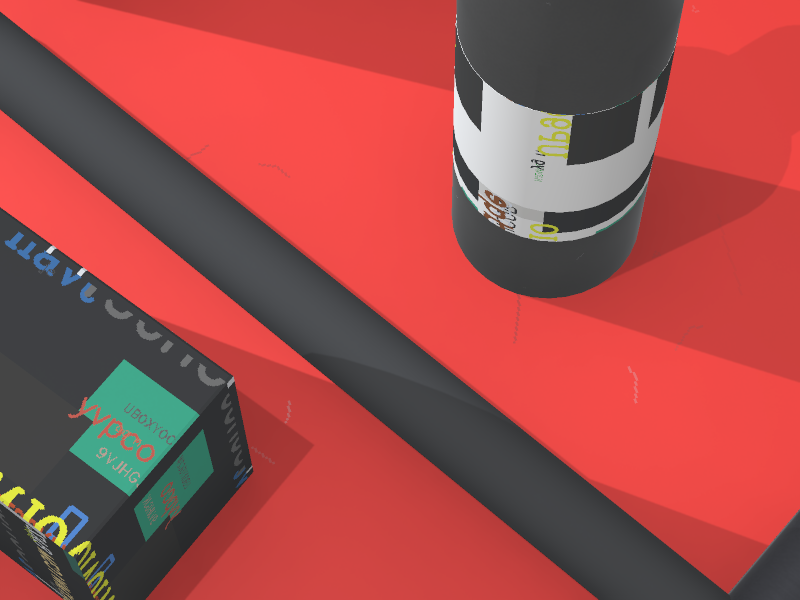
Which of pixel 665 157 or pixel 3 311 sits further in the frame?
pixel 665 157

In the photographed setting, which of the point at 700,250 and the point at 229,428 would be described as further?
the point at 700,250

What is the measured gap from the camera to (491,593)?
634mm

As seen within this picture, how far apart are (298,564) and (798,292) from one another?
0.18 metres

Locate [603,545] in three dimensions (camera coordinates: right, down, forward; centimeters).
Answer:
(5.8, 7.0, 61.4)

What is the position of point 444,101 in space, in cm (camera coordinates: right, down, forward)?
(1.5, -6.5, 70.5)

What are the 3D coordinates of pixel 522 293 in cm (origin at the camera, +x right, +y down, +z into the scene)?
(3.8, -0.2, 67.4)

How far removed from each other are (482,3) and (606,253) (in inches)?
5.13

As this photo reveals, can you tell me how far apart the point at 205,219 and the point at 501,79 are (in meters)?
0.13

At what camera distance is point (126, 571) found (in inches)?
23.76

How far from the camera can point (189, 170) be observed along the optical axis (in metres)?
0.67

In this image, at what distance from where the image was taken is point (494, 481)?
62.5cm

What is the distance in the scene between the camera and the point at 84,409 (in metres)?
0.58

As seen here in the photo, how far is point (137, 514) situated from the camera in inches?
22.94

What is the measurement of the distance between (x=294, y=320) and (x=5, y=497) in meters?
0.12

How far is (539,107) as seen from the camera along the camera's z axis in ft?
1.87

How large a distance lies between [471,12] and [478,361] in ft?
0.47

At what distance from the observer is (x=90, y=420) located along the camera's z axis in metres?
0.58

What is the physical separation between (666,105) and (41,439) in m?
0.24

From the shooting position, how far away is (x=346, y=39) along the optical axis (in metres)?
0.71
